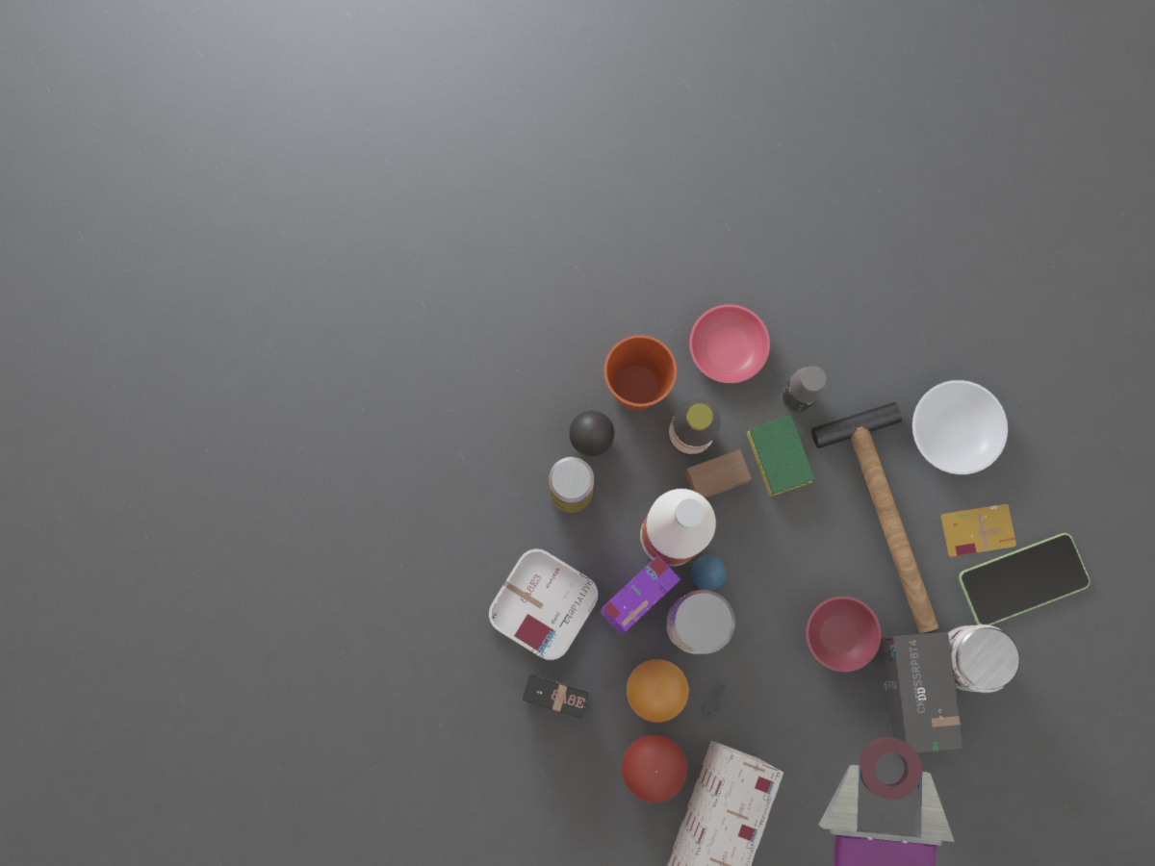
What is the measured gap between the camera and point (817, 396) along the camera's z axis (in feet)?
5.74

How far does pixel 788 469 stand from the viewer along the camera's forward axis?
1.79 m

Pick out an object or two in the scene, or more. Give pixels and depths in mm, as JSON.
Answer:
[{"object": "hammer", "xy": [883, 498], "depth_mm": 1796}]

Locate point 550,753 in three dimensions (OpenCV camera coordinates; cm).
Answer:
(-3.3, 39.1, 177.3)

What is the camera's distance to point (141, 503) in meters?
1.82

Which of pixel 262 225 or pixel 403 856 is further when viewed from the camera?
pixel 262 225

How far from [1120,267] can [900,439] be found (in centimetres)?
36.7

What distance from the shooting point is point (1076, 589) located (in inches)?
70.77

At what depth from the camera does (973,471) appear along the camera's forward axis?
1796 millimetres

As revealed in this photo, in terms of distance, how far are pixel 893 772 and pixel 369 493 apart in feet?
2.40

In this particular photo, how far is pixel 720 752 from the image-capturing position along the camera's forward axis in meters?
1.64

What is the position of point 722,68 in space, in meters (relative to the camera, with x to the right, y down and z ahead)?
(0.190, -0.478, 1.907)

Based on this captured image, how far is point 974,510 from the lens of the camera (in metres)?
1.82

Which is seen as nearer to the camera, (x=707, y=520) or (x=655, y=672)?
(x=707, y=520)

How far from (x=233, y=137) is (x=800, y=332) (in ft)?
2.54

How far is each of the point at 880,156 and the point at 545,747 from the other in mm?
867

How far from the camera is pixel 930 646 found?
67.56 inches
